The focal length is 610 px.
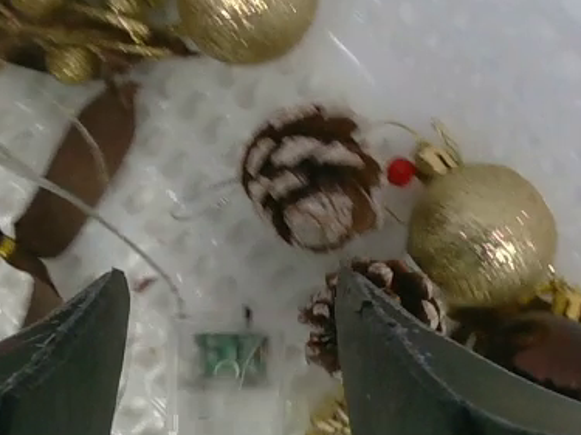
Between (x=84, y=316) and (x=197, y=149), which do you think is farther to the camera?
(x=197, y=149)

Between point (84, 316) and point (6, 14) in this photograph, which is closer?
point (84, 316)

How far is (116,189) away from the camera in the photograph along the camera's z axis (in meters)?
0.185

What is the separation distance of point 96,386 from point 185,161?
8.6cm

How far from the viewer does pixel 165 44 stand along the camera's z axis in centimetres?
17.3

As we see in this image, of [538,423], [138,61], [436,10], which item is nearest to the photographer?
[538,423]

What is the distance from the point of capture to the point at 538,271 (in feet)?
0.522

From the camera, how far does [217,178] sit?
7.32 inches

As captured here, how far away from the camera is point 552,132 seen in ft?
0.489

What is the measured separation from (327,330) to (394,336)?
64 mm

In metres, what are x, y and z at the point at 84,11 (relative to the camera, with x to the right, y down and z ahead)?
(-0.056, -0.056, 0.160)

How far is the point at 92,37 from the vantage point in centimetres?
16.2

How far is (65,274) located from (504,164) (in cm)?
13.4

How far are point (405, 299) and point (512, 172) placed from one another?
43 mm

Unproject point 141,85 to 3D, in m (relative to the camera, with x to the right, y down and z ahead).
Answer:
(-0.043, -0.038, 0.173)

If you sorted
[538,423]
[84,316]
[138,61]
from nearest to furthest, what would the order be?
1. [538,423]
2. [84,316]
3. [138,61]

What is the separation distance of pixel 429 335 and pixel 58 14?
12.4cm

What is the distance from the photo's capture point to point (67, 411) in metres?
0.095

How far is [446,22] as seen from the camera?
0.491ft

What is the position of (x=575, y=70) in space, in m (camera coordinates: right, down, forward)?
(0.059, -0.031, 0.129)

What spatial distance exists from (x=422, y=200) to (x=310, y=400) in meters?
0.073

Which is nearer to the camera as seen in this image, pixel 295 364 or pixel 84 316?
pixel 84 316

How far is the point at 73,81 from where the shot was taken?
16.9 centimetres
